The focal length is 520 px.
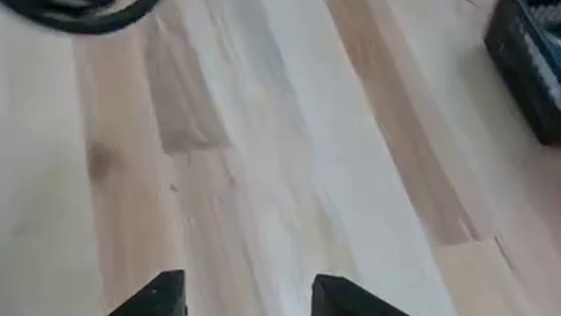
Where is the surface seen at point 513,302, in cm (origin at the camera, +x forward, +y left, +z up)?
(28.7, -12.0, -7.6)

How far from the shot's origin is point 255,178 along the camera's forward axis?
0.983 ft

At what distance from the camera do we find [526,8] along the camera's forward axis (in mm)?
331

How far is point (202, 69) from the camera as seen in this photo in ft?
1.10

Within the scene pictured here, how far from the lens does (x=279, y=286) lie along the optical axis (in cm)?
26.9

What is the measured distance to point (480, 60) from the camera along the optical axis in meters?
0.38

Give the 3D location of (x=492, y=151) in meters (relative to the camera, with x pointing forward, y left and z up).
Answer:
(0.337, -0.125, 0.003)

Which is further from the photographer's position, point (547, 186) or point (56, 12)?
point (547, 186)

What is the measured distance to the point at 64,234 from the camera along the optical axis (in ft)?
0.86

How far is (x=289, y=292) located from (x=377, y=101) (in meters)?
0.14

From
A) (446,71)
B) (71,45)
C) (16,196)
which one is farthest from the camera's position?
(446,71)

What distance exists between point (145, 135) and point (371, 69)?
0.15m

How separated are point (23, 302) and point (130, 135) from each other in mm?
111

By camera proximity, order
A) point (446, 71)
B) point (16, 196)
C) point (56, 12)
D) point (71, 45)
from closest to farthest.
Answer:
point (56, 12), point (16, 196), point (71, 45), point (446, 71)

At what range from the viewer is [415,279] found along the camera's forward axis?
0.932 ft

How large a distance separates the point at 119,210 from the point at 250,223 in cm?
7.2

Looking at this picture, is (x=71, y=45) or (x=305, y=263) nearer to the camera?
(x=305, y=263)

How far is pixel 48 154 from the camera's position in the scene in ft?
0.93

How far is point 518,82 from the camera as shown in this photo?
35.2 centimetres

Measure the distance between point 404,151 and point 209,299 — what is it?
0.485ft

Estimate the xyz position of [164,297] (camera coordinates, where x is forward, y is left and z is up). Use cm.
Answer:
(8.6, 2.0, -2.4)

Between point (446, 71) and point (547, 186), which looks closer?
point (547, 186)

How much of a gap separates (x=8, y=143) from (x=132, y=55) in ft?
0.32
